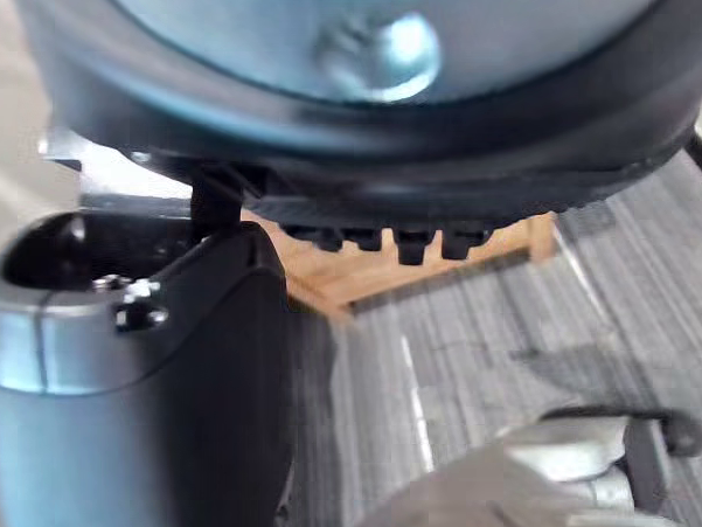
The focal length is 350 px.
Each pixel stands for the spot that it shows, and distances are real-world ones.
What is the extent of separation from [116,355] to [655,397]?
0.709m

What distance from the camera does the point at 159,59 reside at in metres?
0.044

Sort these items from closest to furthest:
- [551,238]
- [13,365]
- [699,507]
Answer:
[13,365]
[699,507]
[551,238]

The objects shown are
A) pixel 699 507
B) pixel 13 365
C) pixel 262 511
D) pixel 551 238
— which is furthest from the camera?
pixel 551 238

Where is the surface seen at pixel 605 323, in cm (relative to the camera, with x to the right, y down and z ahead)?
(43.6, 10.2, 59.1)

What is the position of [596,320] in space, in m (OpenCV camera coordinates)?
(0.424, 0.099, 0.599)

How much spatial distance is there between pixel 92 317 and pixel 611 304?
0.736 m

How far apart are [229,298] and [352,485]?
2.545 feet

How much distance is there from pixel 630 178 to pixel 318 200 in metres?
0.054

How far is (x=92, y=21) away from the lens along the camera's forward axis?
4.2 centimetres

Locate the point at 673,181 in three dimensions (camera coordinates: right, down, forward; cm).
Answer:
(56.8, -14.4, 60.0)

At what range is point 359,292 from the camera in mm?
777

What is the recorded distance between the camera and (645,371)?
1.769 feet

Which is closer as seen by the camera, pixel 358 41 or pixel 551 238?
pixel 358 41

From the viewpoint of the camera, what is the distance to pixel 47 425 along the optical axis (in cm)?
4.1

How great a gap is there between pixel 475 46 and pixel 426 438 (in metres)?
0.731

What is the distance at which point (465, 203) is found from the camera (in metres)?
0.066

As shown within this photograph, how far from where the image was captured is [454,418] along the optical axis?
654 millimetres

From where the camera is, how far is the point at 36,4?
1.71 inches

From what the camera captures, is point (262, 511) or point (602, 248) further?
point (602, 248)

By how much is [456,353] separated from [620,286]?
0.309 metres

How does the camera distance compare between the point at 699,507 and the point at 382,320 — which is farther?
the point at 382,320

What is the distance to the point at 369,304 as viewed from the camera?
31.25 inches
